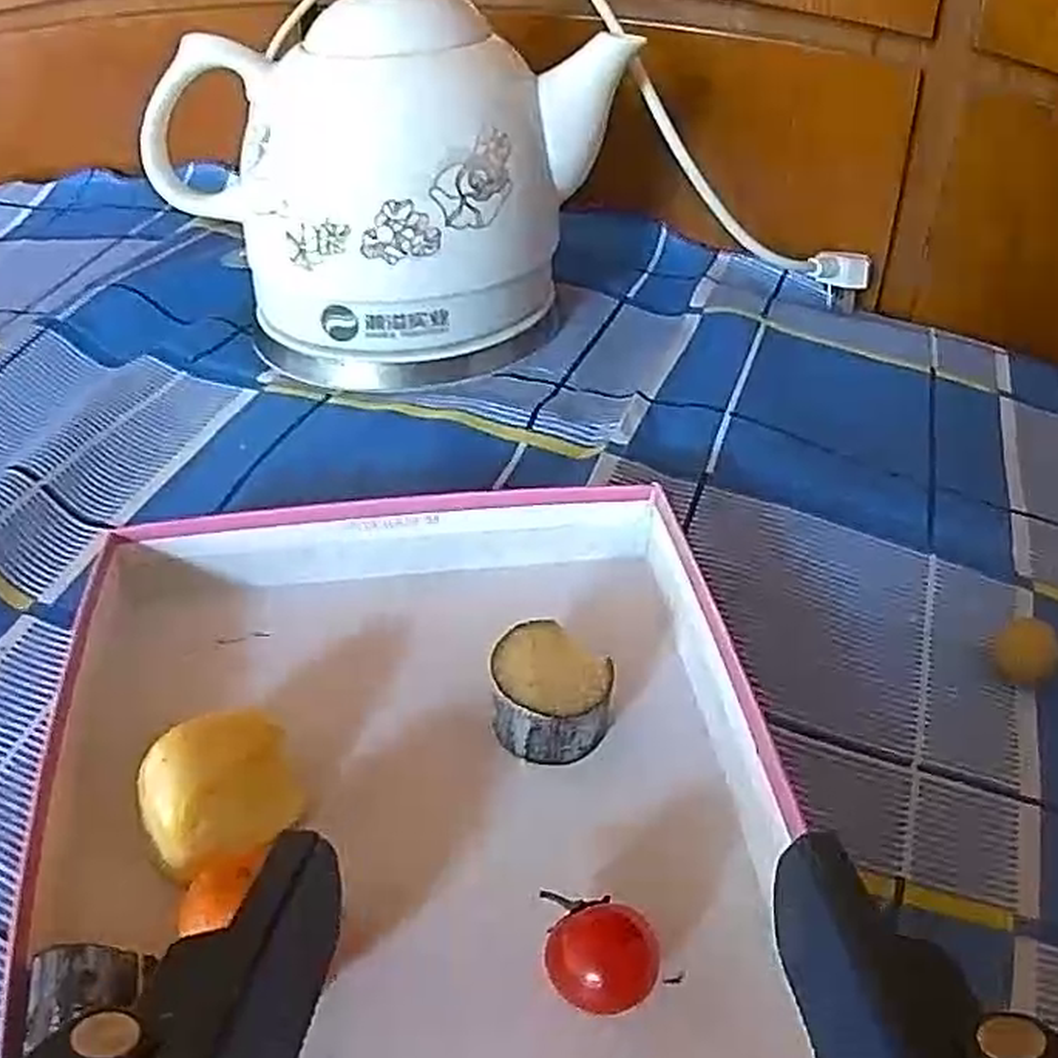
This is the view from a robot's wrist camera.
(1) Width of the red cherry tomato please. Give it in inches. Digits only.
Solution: 1.1
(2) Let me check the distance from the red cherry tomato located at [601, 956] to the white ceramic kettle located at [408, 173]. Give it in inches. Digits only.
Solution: 11.9
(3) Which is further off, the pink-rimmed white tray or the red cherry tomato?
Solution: pink-rimmed white tray
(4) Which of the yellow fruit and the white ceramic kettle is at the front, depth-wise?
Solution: yellow fruit
